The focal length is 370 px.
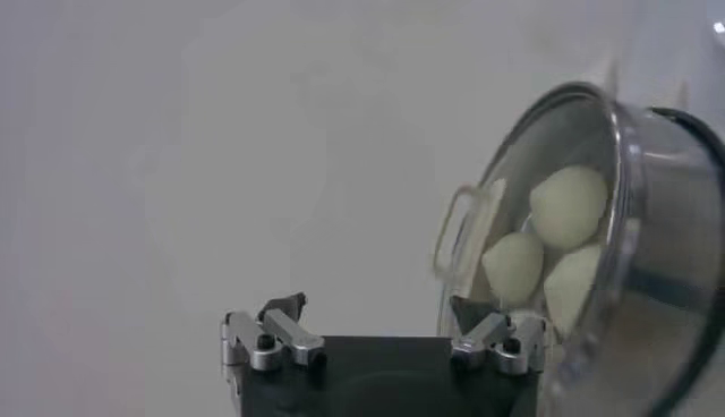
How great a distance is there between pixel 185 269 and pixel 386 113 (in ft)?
1.453

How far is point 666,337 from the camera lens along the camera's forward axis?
0.219 m

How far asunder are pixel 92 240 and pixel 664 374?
778 millimetres

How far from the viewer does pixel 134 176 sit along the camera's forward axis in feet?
2.116

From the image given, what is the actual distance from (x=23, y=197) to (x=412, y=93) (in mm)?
690

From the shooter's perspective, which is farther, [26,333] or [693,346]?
[26,333]

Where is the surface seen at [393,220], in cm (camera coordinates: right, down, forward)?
(5.0, 1.8, 64.2)

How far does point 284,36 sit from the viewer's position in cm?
64.2

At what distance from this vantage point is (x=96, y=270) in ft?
2.106

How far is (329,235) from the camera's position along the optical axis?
0.644 m

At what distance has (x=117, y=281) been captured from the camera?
64.3cm

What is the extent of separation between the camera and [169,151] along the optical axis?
0.647m

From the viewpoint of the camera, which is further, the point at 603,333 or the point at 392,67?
the point at 392,67

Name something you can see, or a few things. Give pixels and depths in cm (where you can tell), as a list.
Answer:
- baozi (569,207)
- covered steamer (667,283): 21.4 cm

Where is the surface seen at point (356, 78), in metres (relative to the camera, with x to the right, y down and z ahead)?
(-0.014, -0.224, 0.635)

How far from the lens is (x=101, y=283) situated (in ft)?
2.107

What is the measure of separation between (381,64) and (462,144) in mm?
195
